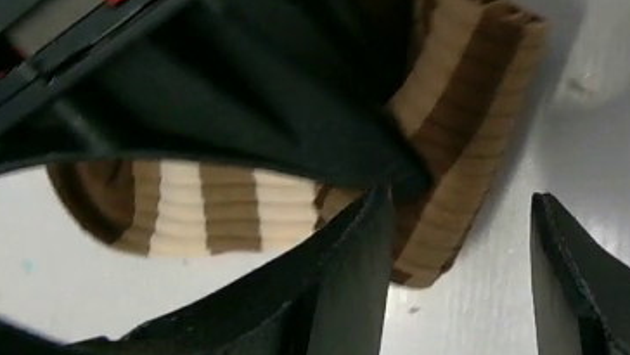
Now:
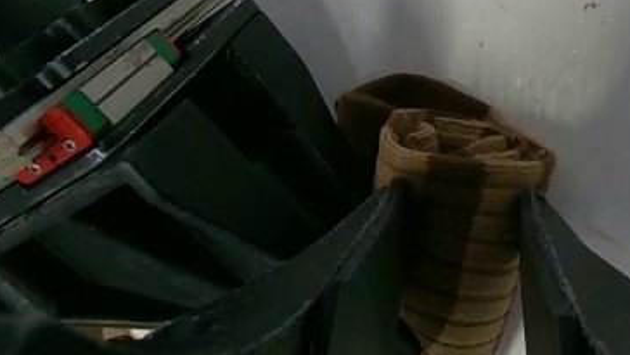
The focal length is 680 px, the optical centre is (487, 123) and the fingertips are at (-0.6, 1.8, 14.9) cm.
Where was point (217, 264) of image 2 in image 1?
[259, 100]
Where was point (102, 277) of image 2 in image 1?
[156, 121]
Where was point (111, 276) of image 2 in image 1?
[164, 119]
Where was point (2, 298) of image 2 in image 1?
[73, 134]
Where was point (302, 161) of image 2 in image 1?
[325, 12]
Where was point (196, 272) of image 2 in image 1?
[242, 106]
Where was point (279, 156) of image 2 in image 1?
[312, 6]
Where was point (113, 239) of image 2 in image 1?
[175, 68]
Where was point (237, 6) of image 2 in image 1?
out of view
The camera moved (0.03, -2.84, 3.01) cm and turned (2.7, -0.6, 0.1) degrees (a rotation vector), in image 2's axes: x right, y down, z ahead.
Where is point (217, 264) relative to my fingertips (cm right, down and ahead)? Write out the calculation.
Same point in image 1: (259, 100)
Lens distortion: small
Corrected for the turn = (259, 100) rotated by (-2.7, 0.6, -0.1) degrees = (267, 132)
Shift in y = 132 - 264 = -132 px
Pixels from centre = 132 - 123 = 9 px
Depth = (focal length * move down - pixels from centre * move ahead) / shift = (680 * (-2.84) - 9 * 3.01) / (-132) = (-1931.2 - 27.09) / (-132) = -1958.29 / (-132) = 14.8 cm
Right of the camera = (x - centre x) * depth / focal length = (217 - 487) * 14.8 / 680 = -5.9 cm
Down from the camera = (y - centre y) * depth / focal length = (264 - 123) * 14.8 / 680 = 3.1 cm
From the fingertips = (right, down, depth) - fingertips = (-5.9, 3.1, 14.8) - (-0.6, 1.8, 14.9) = (-5.3, 1.3, -0.1) cm
Between the fingers? no
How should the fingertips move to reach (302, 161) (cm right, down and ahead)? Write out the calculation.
Same point in image 1: (325, 12)
Lens distortion: small
Corrected for the turn = (325, 12) rotated by (-2.7, 0.6, -0.1) degrees = (333, 45)
Shift in y = 45 - 161 = -116 px
Pixels from centre = 45 - 123 = -78 px
Depth = (focal length * move down - pixels from centre * move ahead) / shift = (680 * (-2.84) - (-78) * 3.01) / (-116) = (-1931.2 - (-234.78)) / (-116) = -1696.42 / (-116) = 14.6 cm
Right of the camera = (x - centre x) * depth / focal length = (302 - 487) * 14.6 / 680 = -4.0 cm
Down from the camera = (y - centre y) * depth / focal length = (161 - 123) * 14.6 / 680 = 0.8 cm
From the fingertips = (right, down, depth) - fingertips = (-4.0, 0.8, 14.6) - (-0.6, 1.8, 14.9) = (-3.4, -1.0, -0.3) cm
Between the fingers? maybe
